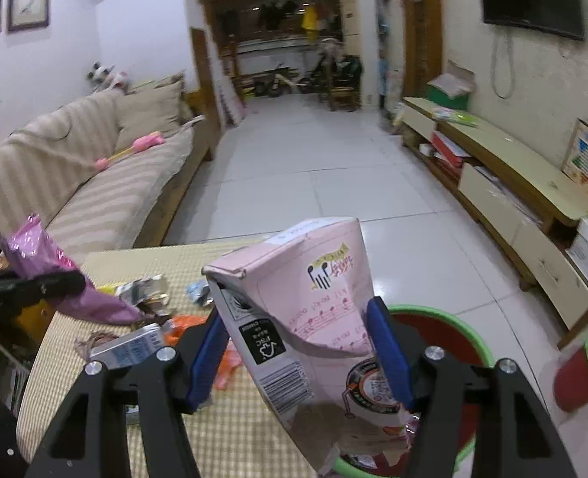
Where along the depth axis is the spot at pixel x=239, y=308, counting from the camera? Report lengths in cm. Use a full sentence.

From the lens, the spot at pixel x=239, y=308 is about 9.0 centimetres away.

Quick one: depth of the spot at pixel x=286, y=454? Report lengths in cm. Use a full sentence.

In this image, the depth of the spot at pixel x=286, y=454 is roughly 22.3 centimetres.

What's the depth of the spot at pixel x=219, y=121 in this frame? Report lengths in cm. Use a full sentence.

From the lens, the spot at pixel x=219, y=121 is about 235.8 centimetres away.

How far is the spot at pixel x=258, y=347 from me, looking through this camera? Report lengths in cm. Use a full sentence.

The spot at pixel x=258, y=347 is at a depth of 9.1 centimetres.

